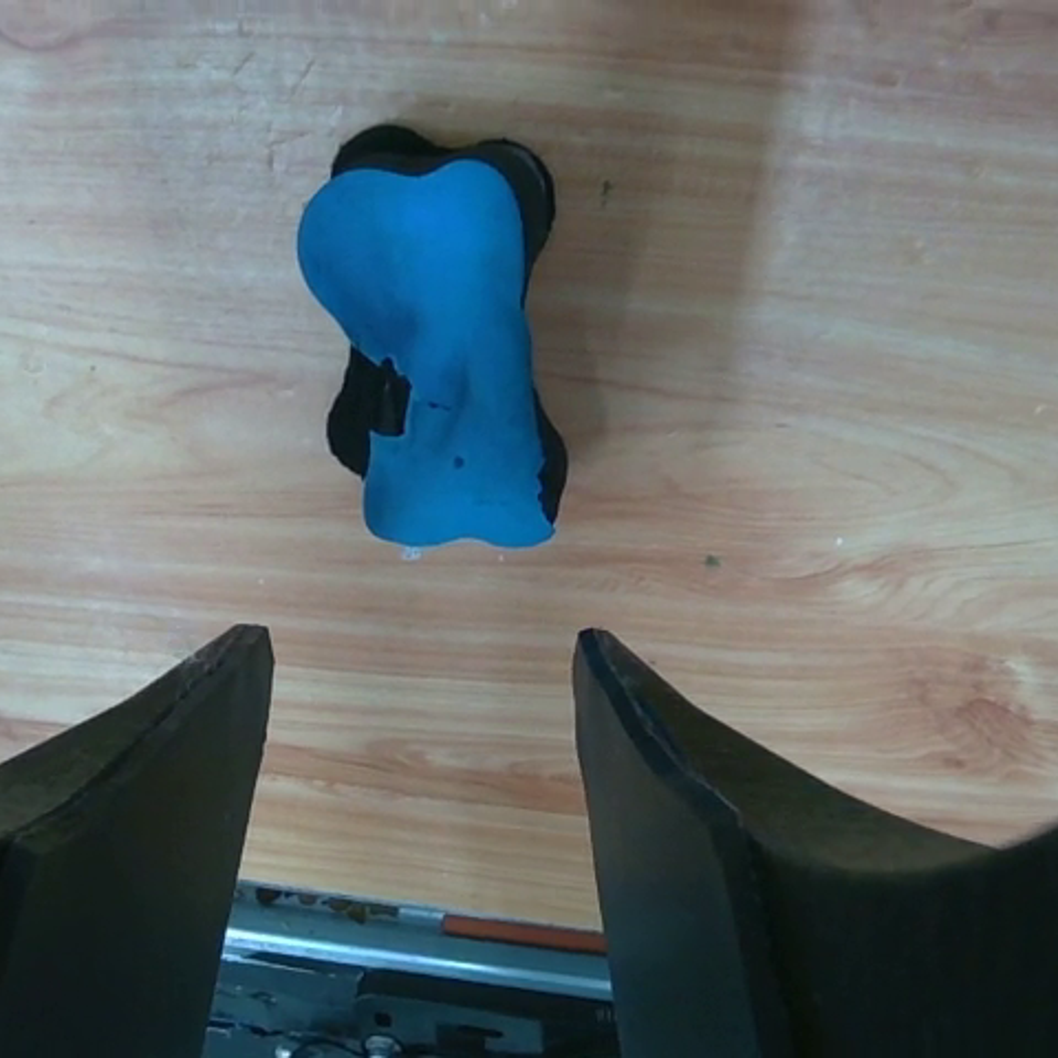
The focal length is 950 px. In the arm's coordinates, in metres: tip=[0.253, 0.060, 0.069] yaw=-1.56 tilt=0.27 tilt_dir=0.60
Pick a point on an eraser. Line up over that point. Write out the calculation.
Eraser: pixel (437, 386)
Where the gripper would land: (456, 516)
Gap right in the picture ≈ -0.003 m
Gap up in the picture ≈ 0.029 m
Picture right, in the arm's axes = (cos(yaw), sin(yaw)) = (cos(-1.56), sin(-1.56)) = (0.011, -1.000)
Picture up, in the arm's axes = (-sin(yaw), cos(yaw)) = (1.000, 0.011)
Move = gap right × picture right + gap up × picture up = -0.003 × (0.011, -1.000) + 0.029 × (1.000, 0.011) = (0.029, 0.003) m
Goal = tip + move = (0.253, 0.060) + (0.029, 0.003) = (0.282, 0.063) m
Length of the move = √(0.029² + 0.003²) = 0.029 m
Lined up before the move (within 0.02 m)? 0.029 ≥ 0.02, so no
